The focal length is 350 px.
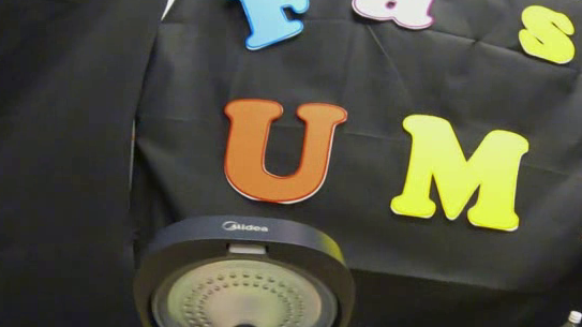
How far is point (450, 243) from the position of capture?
704 mm

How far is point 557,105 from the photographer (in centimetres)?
68.3

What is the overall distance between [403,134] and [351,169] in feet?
0.513

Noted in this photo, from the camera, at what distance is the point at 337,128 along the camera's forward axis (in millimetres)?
800

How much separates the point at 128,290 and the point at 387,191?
2.494 ft

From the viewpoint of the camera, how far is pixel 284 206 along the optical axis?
0.793m

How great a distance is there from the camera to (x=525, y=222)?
0.671 metres

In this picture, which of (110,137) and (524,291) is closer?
(524,291)

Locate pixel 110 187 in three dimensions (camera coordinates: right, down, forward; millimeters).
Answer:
(-475, 35, 819)

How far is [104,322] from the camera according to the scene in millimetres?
750

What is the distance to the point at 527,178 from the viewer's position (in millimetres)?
687

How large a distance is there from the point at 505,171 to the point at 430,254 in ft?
0.979

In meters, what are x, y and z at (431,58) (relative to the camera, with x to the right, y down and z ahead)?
(0.323, -0.318, 0.774)

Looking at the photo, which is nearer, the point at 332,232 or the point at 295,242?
the point at 295,242

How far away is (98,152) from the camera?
2.581 feet

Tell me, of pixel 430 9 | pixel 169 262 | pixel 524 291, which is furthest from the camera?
pixel 430 9

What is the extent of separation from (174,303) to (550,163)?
0.860 metres

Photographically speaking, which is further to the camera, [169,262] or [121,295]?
[121,295]

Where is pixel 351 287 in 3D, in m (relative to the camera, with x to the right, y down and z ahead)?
(0.053, 0.127, 0.286)

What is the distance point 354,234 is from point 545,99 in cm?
63.4

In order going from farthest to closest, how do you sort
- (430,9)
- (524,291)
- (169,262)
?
(430,9) → (524,291) → (169,262)

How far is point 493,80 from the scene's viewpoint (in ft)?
2.386

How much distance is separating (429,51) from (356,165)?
1.255ft
